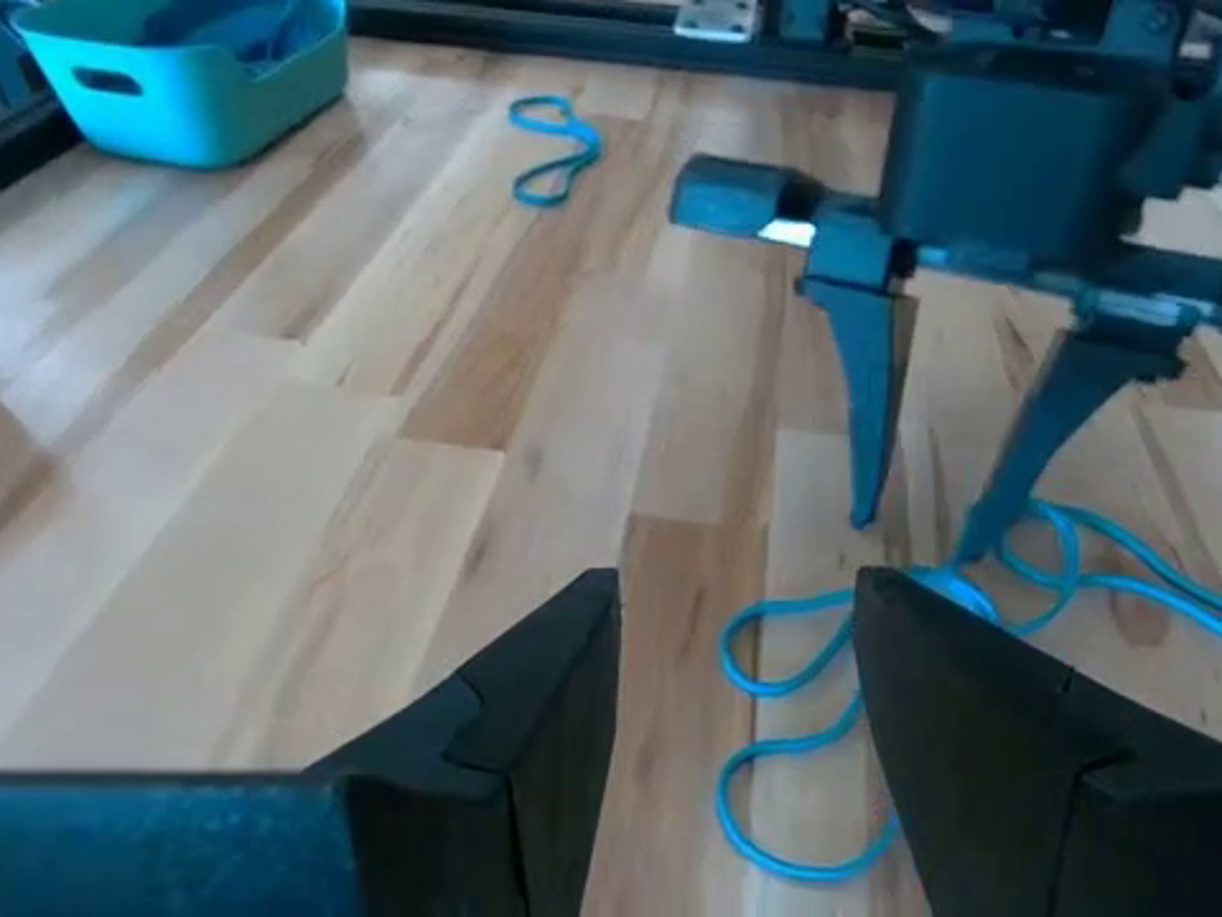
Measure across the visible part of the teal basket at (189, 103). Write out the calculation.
True size: about 14.1 cm
Edge pixels: (49, 84), (344, 84)
Apparent size = 344 - 49 = 295 px
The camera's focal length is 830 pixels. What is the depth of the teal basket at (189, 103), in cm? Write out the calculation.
Distance = focal length * true size / apparent size = 830 * 14.1 / 295 = 39.7 cm
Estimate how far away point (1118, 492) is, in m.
0.274
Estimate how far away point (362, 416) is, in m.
0.281
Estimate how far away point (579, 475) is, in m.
0.266
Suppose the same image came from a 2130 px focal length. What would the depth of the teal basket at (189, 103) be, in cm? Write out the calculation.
Distance = focal length * true size / apparent size = 2130 * 14.1 / 295 = 101.8 cm
